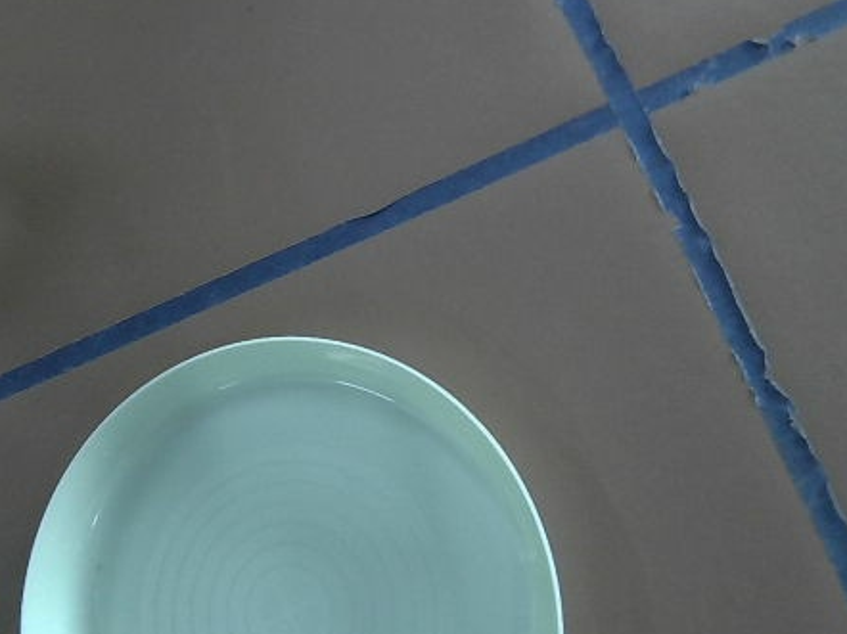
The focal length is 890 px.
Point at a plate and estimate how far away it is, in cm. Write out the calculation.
Location: (292, 554)
Edges: (33, 545), (549, 545)
Span in the image = 549 - 33 = 516 px
True span ≈ 18.6 cm
Distance from the camera = focal length · true span / span in the image = 890 · 18.6 / 516 = 32.1 cm
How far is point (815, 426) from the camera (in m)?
0.280
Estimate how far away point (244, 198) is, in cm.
34.7
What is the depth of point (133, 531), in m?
0.334
